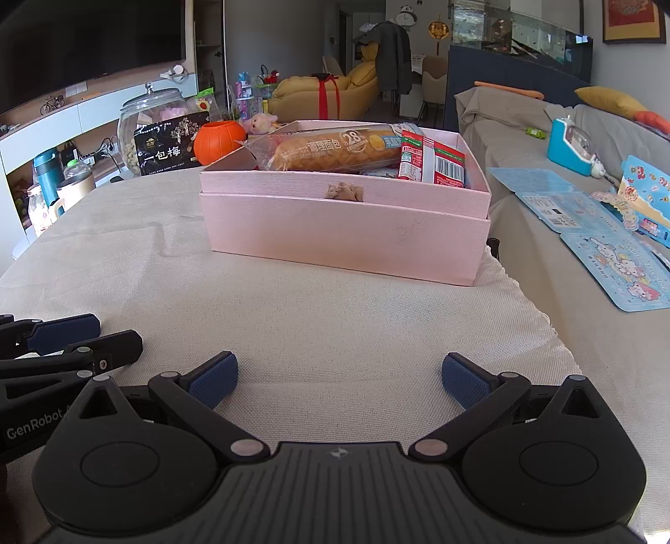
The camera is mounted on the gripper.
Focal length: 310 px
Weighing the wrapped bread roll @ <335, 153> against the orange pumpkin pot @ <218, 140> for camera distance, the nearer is the wrapped bread roll.
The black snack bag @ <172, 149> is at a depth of 76 centimetres.
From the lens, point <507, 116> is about 136 centimetres away.
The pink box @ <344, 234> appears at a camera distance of 20 centimetres.
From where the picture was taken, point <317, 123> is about 33 centimetres away.
